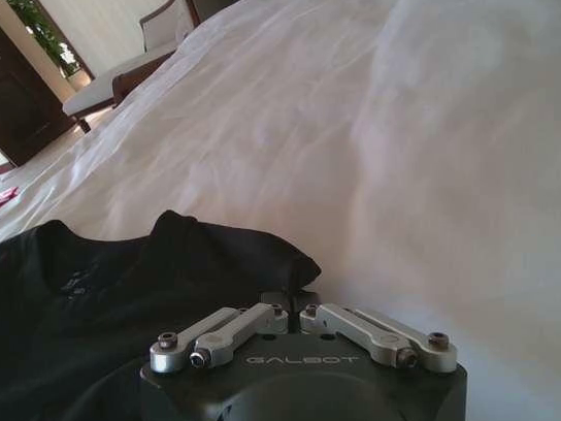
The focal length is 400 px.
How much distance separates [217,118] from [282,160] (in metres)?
0.184

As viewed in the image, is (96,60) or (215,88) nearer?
(215,88)

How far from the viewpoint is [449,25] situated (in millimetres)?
376

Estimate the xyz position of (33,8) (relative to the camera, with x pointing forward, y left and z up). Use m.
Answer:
(4.276, 2.707, 2.214)

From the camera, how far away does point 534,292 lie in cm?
17.0

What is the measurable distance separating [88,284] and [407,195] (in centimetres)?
25.4

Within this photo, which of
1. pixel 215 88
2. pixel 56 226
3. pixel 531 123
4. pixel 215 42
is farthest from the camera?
pixel 215 42

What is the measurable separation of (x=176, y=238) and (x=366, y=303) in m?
0.157

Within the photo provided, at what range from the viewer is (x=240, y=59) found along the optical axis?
0.656 metres

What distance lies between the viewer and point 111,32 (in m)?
3.658

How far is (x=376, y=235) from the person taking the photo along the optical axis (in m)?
0.236

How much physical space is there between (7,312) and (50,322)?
6.6 centimetres

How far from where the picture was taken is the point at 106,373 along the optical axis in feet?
0.774

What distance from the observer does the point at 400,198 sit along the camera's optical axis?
0.809ft

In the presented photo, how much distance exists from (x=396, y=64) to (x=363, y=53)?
0.076m

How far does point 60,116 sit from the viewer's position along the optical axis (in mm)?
4586

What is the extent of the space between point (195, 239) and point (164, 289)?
0.042m

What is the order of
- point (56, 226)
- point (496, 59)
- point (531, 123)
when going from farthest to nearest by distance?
point (56, 226) → point (496, 59) → point (531, 123)

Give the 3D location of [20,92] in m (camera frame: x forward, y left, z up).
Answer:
(4.239, 2.823, 1.282)

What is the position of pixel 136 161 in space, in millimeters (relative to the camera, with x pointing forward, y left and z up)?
(500, 181, 62)

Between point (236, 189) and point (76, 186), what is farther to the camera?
point (76, 186)

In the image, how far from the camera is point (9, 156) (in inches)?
162.53

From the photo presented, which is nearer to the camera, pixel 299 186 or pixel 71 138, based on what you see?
pixel 299 186
